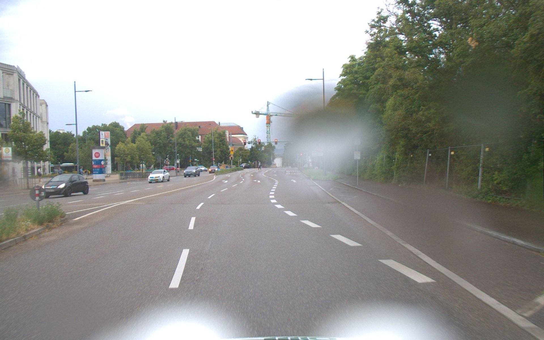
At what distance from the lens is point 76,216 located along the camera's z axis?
1467 cm

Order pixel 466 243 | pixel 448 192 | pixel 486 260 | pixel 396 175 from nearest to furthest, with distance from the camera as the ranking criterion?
pixel 486 260 → pixel 466 243 → pixel 448 192 → pixel 396 175

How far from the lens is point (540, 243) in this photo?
26.3ft

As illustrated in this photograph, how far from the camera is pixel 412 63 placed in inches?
951

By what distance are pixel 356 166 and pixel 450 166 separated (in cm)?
2569

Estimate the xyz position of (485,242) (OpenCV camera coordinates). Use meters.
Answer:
(4.06, 1.39, 8.87)

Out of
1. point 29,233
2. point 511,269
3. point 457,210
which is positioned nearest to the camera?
point 511,269

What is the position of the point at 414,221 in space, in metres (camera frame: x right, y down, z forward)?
(3.69, 1.38, 12.24)

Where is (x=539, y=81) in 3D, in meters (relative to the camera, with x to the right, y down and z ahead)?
(7.39, -2.29, 12.86)

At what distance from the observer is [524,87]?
546 inches

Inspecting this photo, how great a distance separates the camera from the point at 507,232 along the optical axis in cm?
930

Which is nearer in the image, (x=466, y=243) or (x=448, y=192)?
(x=466, y=243)

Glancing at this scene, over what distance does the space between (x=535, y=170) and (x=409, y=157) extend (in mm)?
13680

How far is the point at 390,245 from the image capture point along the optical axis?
29.5ft

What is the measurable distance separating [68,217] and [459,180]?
16951mm

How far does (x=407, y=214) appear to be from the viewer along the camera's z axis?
13.8 meters

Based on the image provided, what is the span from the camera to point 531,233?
9.11 metres

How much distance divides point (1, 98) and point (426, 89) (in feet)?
195

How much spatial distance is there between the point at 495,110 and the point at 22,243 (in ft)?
42.7

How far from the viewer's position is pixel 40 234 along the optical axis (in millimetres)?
10698

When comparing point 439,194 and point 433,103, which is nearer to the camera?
point 439,194

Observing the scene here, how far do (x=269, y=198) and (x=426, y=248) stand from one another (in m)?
14.1

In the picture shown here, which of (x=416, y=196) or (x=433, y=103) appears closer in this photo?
(x=416, y=196)
